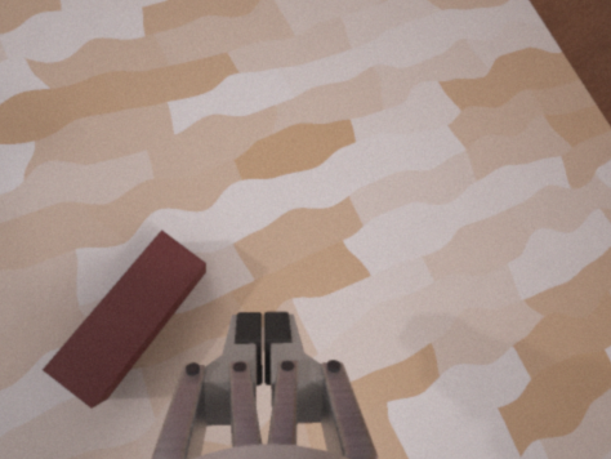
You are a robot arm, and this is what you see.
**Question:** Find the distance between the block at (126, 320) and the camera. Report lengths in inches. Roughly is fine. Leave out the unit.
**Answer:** 9

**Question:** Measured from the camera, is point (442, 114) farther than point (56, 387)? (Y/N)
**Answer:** Y

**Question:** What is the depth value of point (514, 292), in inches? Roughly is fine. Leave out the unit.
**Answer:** 13

